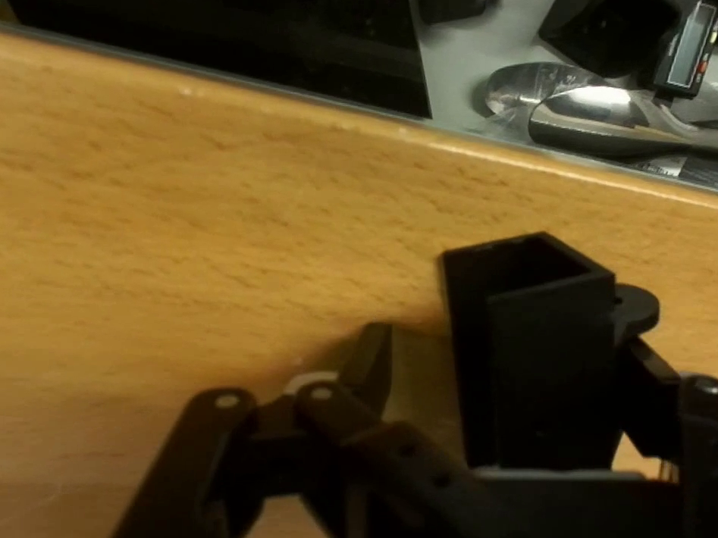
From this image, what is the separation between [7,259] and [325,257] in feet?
0.242

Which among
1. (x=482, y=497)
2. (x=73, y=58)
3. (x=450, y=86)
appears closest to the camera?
(x=482, y=497)

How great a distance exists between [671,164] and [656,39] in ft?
0.199

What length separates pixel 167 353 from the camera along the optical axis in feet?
0.489

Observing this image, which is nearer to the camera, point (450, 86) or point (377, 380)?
point (377, 380)

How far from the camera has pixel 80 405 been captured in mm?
151

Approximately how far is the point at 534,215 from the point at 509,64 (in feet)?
0.531

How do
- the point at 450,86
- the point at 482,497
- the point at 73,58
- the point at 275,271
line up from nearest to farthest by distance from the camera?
the point at 482,497 < the point at 73,58 < the point at 275,271 < the point at 450,86

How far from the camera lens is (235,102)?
12.9cm

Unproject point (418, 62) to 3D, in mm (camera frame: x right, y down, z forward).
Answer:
(27, -92, 246)

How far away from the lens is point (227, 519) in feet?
0.277

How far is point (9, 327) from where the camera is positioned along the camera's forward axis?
0.140 m

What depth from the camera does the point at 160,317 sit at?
0.145 metres

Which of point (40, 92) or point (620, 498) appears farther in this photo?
point (40, 92)

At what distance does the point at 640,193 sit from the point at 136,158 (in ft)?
0.435

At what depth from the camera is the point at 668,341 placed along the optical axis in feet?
0.572

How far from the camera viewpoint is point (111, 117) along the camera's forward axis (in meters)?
0.126

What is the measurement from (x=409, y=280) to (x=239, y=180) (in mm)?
52

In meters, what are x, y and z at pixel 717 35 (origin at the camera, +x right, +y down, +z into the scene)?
(0.192, -0.126, 0.289)

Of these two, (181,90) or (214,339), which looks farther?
(214,339)

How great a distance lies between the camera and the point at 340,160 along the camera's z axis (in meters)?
0.137

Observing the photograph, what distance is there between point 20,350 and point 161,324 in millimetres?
34

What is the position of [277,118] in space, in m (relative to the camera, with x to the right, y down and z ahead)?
(-0.019, -0.035, 0.132)
